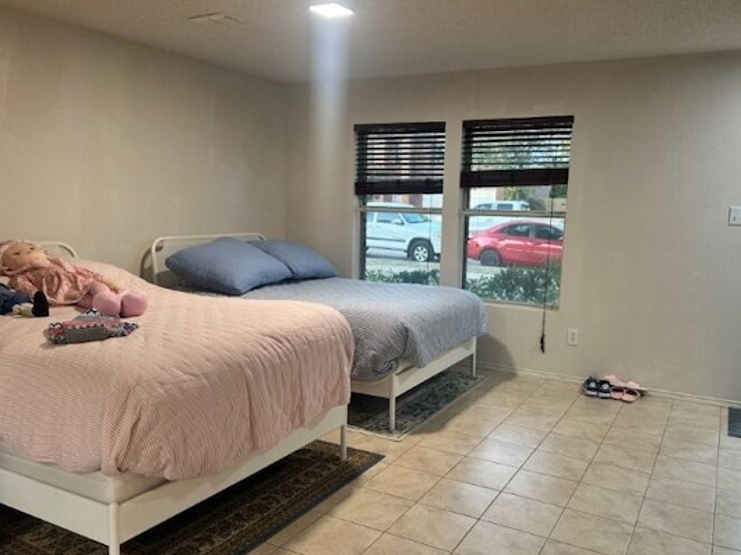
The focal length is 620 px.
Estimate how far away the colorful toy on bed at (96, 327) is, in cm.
218.9
